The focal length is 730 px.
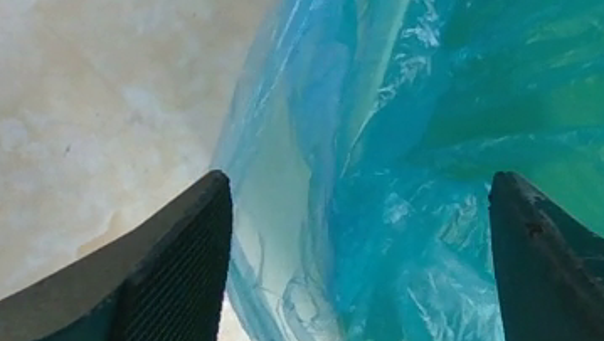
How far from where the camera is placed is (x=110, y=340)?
0.08 meters

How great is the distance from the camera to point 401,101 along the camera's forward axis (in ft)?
0.52

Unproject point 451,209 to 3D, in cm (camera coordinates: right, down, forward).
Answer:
(3.7, 0.9, 17.9)

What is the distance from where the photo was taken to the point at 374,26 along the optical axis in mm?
156

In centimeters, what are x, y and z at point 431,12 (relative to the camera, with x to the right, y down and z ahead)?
(2.8, -3.5, 15.5)

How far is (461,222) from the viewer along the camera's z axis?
17.8cm

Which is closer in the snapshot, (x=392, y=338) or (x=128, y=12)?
(x=392, y=338)

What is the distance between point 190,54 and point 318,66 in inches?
9.94

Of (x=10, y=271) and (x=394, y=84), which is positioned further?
(x=10, y=271)

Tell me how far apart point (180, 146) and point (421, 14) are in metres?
0.27

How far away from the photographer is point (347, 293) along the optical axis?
0.16m

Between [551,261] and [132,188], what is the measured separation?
0.32 m

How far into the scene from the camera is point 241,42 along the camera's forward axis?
40.7 cm

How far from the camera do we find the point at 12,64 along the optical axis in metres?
0.38

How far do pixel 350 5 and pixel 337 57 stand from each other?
0.042ft

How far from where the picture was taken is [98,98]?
0.39 m

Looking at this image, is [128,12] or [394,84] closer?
[394,84]

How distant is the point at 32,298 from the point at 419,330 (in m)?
0.10

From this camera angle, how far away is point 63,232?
392mm

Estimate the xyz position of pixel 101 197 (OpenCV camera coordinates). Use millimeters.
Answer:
(-104, 13, 395)

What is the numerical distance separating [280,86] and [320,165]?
0.02 m
